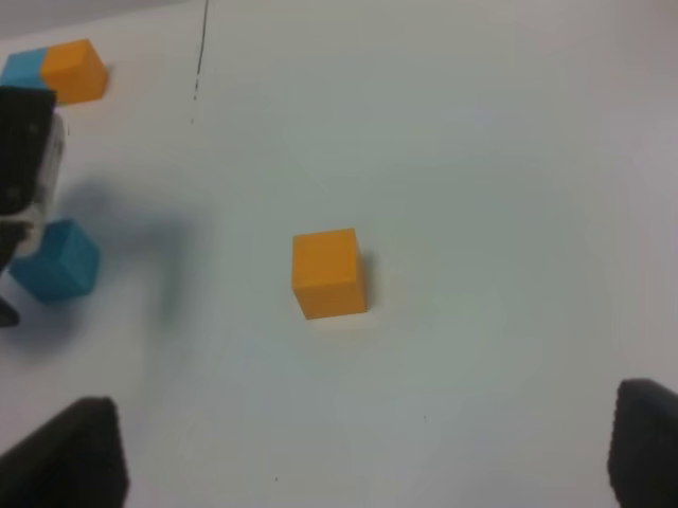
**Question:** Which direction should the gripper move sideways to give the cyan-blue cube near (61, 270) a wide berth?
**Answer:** Right

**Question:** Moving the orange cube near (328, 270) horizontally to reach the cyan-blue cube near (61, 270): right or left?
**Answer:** Left

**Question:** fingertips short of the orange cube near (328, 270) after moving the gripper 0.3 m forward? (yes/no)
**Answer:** No

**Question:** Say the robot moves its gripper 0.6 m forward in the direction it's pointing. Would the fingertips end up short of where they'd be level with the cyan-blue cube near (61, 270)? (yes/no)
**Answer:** No

